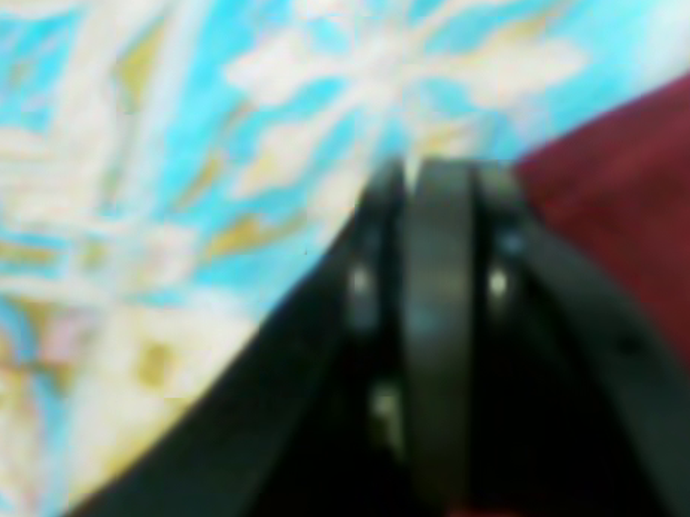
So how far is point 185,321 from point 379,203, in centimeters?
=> 5.8 cm
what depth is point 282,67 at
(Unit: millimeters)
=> 146 mm
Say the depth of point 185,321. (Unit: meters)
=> 0.147 m
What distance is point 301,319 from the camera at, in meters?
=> 0.088 m
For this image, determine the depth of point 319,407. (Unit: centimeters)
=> 8.0 cm
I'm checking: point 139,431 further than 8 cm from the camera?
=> yep
